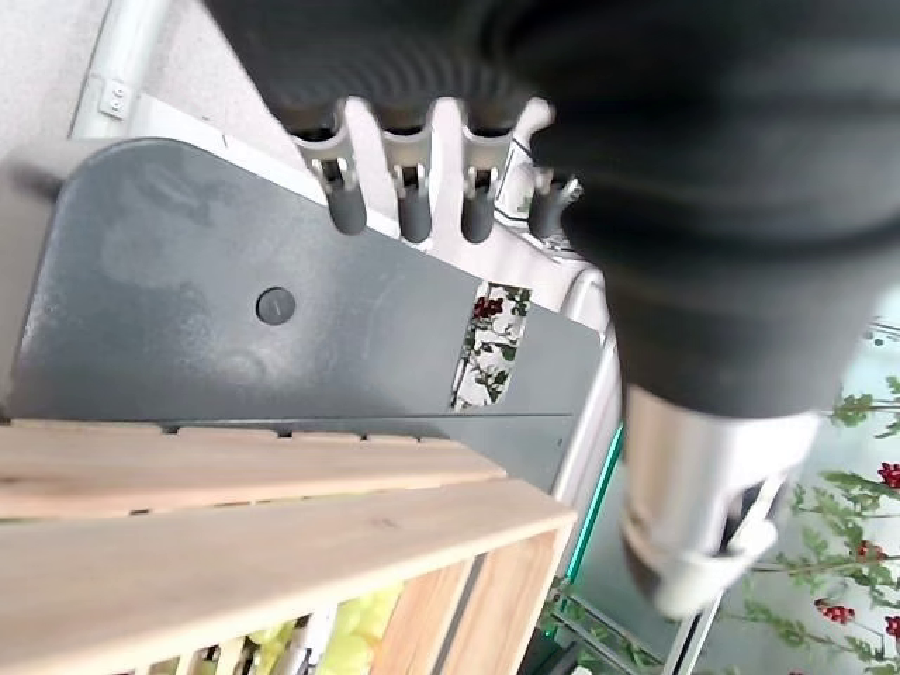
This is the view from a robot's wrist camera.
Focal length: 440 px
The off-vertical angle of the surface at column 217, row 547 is 2°.
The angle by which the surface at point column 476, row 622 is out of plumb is 1°.
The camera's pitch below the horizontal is 38°.
